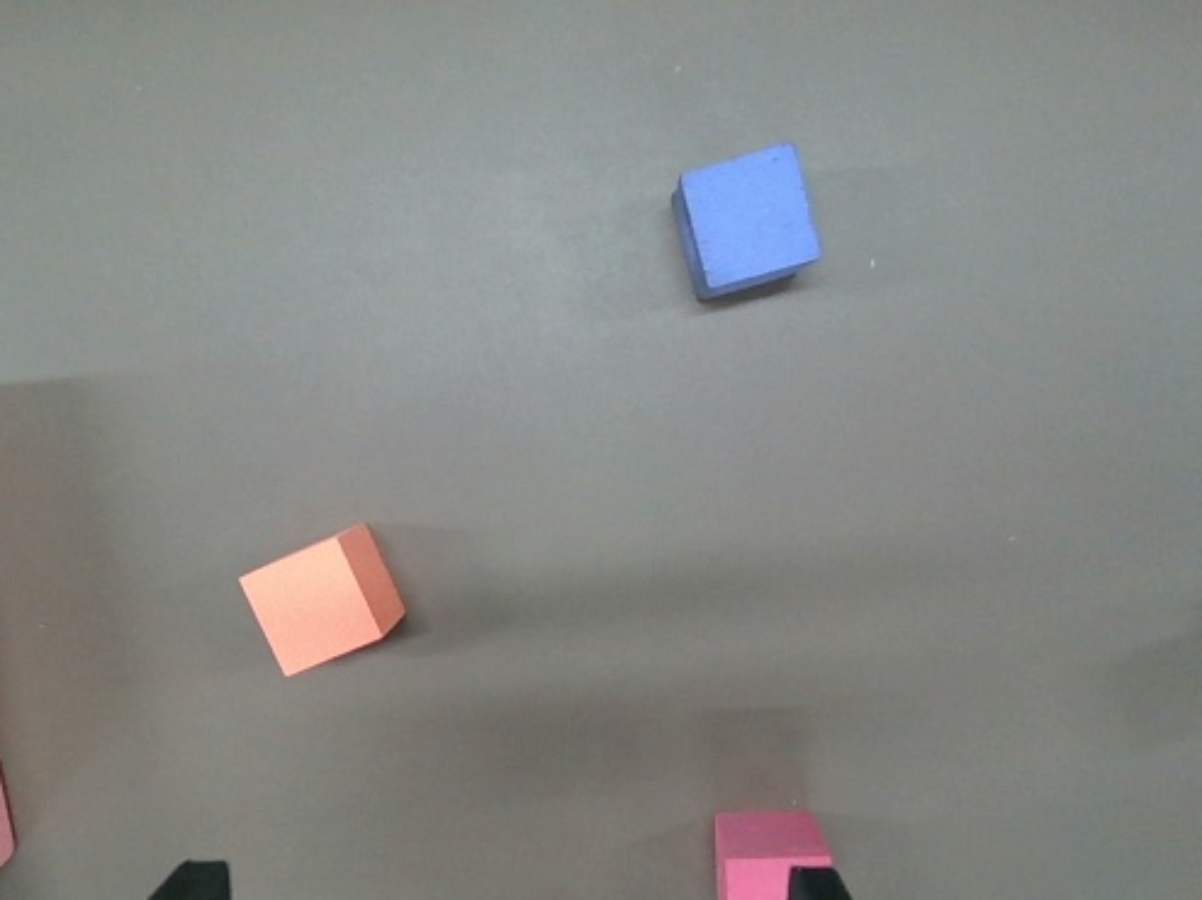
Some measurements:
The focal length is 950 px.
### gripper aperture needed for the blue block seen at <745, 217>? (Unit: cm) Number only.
6.4

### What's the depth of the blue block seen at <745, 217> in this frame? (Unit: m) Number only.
0.469

